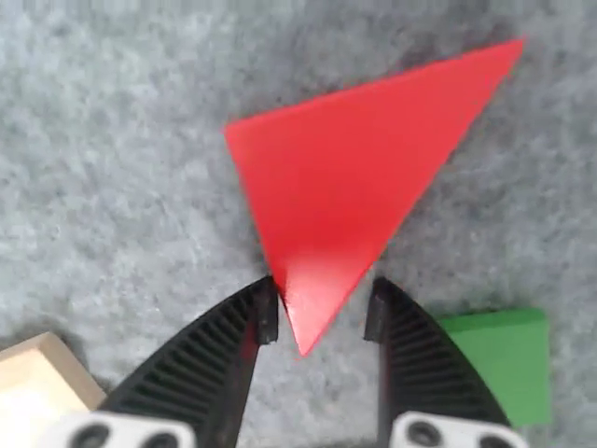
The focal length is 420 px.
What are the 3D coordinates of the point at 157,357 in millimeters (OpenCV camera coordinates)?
(-29, 29, 90)

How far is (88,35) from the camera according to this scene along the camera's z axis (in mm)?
103

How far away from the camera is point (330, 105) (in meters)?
0.097

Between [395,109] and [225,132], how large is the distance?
0.041 meters

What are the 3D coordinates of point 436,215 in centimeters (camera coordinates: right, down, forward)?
(3.8, -0.1, 11.2)

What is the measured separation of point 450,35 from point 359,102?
0.025m

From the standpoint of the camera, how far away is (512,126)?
0.102 metres

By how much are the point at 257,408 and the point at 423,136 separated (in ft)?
0.342

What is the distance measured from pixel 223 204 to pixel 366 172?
0.133 ft

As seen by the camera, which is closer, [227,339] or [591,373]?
[227,339]

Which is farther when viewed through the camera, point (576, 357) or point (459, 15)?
point (576, 357)

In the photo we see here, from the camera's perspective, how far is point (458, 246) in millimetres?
115

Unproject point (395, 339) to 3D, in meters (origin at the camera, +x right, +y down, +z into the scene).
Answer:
(0.024, 0.028, 0.098)

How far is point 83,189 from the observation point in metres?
0.119

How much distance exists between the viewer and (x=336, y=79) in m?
0.102

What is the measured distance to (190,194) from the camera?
11.6 cm

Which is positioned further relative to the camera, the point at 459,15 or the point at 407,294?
the point at 407,294

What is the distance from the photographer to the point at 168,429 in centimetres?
7.1

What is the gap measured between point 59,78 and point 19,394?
10.8cm

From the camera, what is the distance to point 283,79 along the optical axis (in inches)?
4.06

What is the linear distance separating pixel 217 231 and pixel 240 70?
0.144ft
